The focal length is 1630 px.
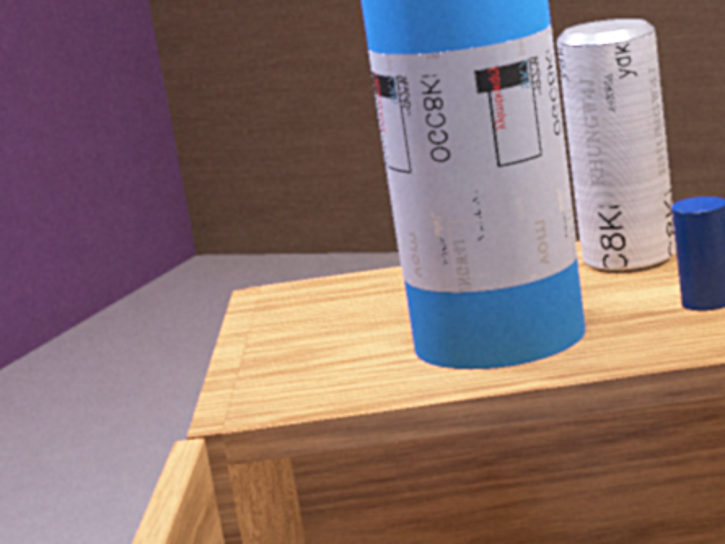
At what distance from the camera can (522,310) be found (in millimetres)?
774

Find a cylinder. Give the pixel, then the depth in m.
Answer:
(703, 253), 0.804 m

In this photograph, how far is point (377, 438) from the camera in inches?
29.72

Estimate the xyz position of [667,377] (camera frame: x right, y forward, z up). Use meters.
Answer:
(0.141, 0.744, -0.049)

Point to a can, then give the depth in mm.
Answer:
(618, 145), 869 mm

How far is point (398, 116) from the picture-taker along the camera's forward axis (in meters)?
0.76

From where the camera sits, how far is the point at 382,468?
1007 millimetres

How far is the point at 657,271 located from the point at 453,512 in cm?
22.2

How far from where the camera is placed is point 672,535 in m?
1.02

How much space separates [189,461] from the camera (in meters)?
0.73

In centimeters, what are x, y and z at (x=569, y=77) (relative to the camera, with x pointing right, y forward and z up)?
(11.2, 87.3, 10.5)

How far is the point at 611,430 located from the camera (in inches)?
39.27

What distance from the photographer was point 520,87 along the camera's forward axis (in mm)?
749
